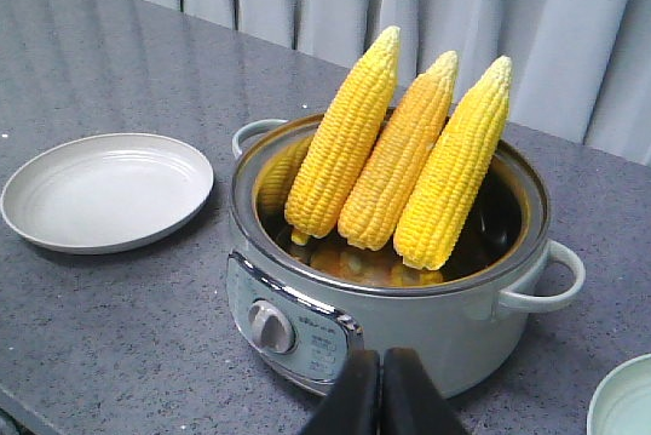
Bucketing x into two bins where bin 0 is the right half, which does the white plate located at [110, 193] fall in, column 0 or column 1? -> column 1
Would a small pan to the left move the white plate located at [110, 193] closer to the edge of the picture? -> no
